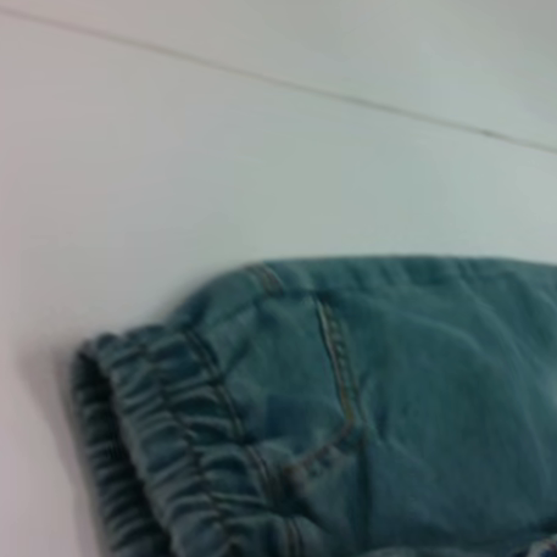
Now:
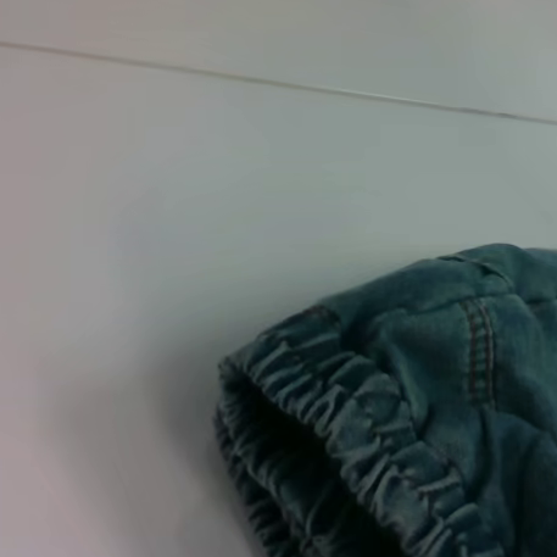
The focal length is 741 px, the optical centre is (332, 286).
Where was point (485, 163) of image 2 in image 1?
[364, 153]
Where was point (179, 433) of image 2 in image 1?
[49, 370]
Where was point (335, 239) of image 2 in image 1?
[215, 208]
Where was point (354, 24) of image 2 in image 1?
[252, 9]
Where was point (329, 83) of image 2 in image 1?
[223, 62]
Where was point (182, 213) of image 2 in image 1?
[66, 170]
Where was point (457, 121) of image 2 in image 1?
[342, 111]
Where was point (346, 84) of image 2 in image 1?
[239, 65]
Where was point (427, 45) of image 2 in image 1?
[320, 37]
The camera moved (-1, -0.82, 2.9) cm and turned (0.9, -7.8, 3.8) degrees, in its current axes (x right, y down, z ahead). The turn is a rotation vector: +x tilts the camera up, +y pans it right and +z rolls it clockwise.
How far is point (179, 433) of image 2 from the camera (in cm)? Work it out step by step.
In image 1: (49, 370)
Lens distortion: small
Without the rotation = (49, 370) rotated by (-0.9, 7.8, -3.8) degrees = (165, 393)
Shift in y = 393 - 433 = -40 px
Pixels from centre = 393 - 286 = 107 px
Depth = (focal length × move down - pixels from centre × move ahead) / shift = (741 × (-0.82) - 107 × 2.9) / (-40) = (-607.62 - 310.3) / (-40) = -917.92 / (-40) = 22.9 cm
